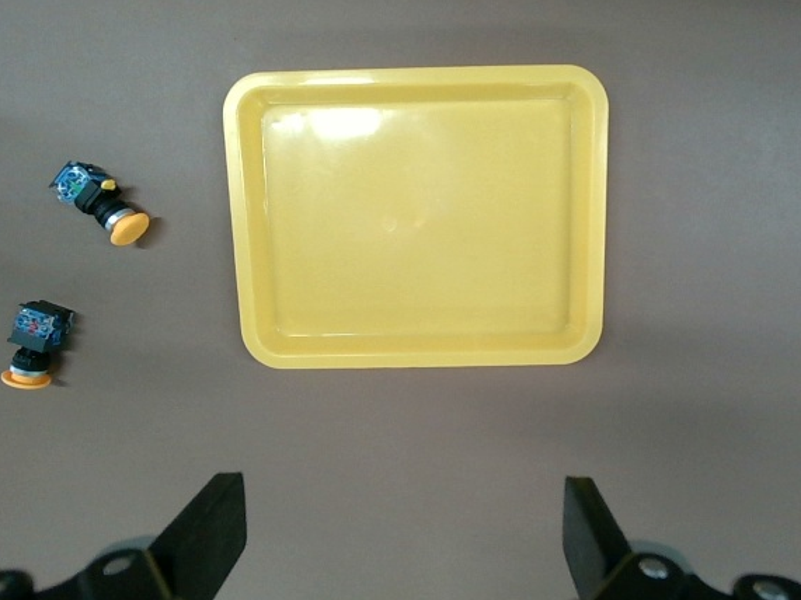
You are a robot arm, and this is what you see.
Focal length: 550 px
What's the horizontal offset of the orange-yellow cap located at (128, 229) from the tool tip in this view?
Left by 274 millimetres.
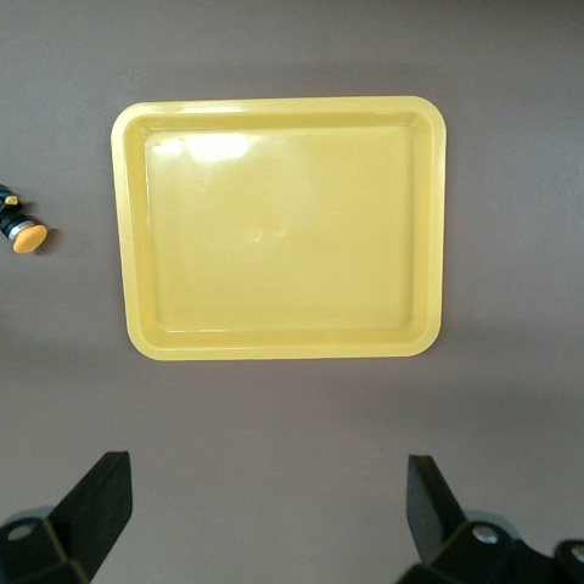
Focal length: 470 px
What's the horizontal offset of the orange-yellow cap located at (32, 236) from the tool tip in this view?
Left by 272 millimetres.
